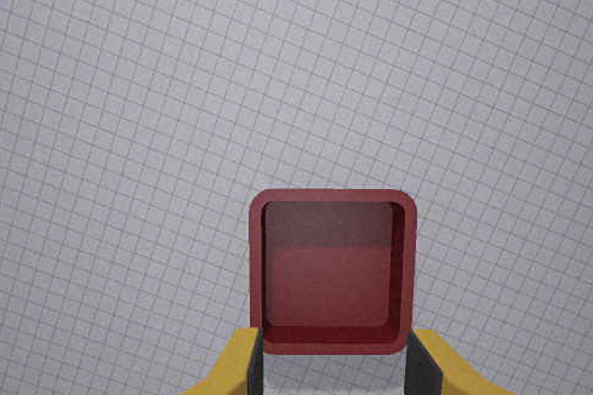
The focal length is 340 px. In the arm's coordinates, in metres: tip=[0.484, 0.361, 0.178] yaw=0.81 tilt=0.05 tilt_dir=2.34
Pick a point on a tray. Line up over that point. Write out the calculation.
Tray: pixel (332, 270)
Going straight down, the gripper lands at: (314, 265)
Error right in the image ≈ 0.011 m
Error up in the image ≈ -0.003 m
Image right, in the arm's axes = (cos(yaw), sin(yaw)) = (cos(0.81), sin(0.81)) = (0.689, 0.724)
Image up, in the arm's axes = (-sin(yaw), cos(yaw)) = (-0.724, 0.689)
Move = error right × image right + error up × image up = 0.011 × (0.689, 0.724) + (-0.003) × (-0.724, 0.689) = (0.010, 0.006) m
New position = tip + move = (0.484, 0.361) + (0.010, 0.006) = (0.494, 0.367) m
Length of the move = √(0.010² + 0.006²) = 0.012 m
Already lined up (within 0.02 m)? 0.012 < 0.02, so yes
